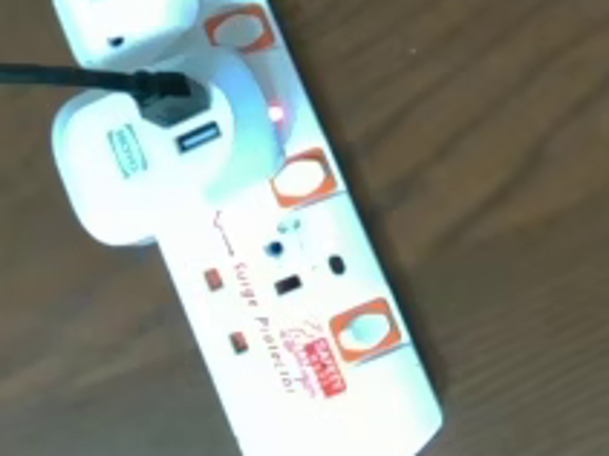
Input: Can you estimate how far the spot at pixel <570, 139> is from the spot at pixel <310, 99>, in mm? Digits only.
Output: 91
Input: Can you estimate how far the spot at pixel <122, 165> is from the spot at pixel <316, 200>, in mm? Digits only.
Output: 67
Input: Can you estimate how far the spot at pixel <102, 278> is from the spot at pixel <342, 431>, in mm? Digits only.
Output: 104
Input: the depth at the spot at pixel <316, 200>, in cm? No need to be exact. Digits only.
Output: 32
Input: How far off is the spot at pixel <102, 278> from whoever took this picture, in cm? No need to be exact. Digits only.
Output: 34
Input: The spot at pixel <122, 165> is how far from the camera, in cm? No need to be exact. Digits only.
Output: 29
